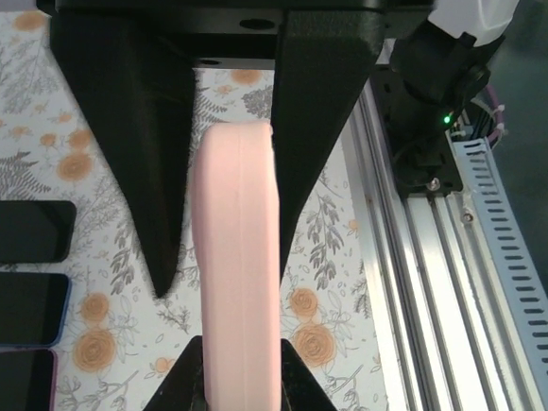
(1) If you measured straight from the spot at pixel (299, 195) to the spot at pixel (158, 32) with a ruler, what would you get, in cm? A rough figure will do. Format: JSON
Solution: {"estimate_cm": 5}
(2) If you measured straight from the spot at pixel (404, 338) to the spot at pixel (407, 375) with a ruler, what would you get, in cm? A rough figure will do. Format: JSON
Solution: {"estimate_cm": 3}
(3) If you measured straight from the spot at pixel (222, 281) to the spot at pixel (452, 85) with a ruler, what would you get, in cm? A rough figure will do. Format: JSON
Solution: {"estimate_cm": 40}
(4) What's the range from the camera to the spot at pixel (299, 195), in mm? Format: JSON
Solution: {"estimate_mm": 102}
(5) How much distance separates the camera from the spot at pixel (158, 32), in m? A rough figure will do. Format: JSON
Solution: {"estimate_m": 0.10}
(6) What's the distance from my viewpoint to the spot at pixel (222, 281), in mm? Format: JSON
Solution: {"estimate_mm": 60}
